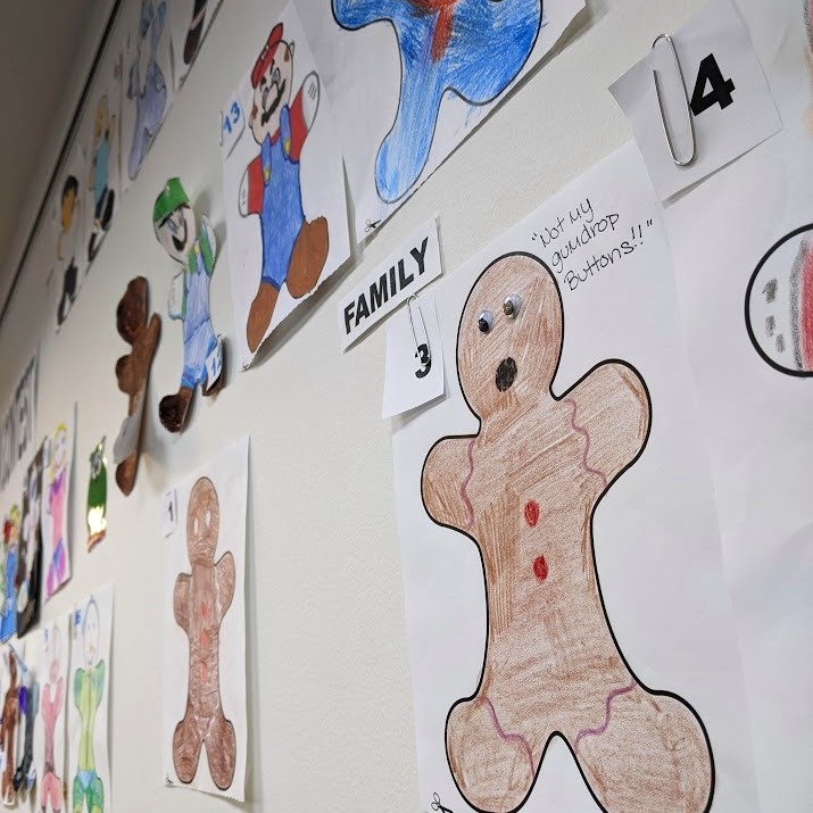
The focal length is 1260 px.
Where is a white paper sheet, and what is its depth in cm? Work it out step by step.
Position in the image: (205, 629)
Endpoints: (201, 789), (212, 462)
Size in pixels = √((212 − 201)² + (789 − 462)²) = 327 px
True size ≈ 25.7 cm
Depth = focal length × true size / size in pixels = 1260 × 25.7 / 327 = 99.0 cm
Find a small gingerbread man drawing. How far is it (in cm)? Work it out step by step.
Position in the image: (204, 644)
Endpoints: (204, 478), (222, 789)
Size in pixels = √((222 − 204)² + (789 − 478)²) = 312 px
True size ≈ 24.6 cm
Depth = focal length × true size / size in pixels = 1260 × 24.6 / 312 = 99.3 cm
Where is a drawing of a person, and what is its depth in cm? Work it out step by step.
Position in the image: (280, 184)
Endpoints: (255, 350), (280, 23)
Size in pixels = √((280 − 255)² + (350 − 23)²) = 328 px
True size ≈ 24.6 cm
Depth = focal length × true size / size in pixels = 1260 × 24.6 / 328 = 94.5 cm
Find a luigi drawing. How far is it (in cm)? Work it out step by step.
Position in the image: (189, 298)
Endpoints: (175, 177), (182, 428)
Size in pixels = √((182 − 175)² + (428 − 177)²) = 251 px
True size ≈ 21.8 cm
Depth = focal length × true size / size in pixels = 1260 × 21.8 / 251 = 109.4 cm
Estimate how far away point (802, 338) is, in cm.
58.4
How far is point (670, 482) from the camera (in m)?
0.624
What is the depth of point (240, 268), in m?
0.996
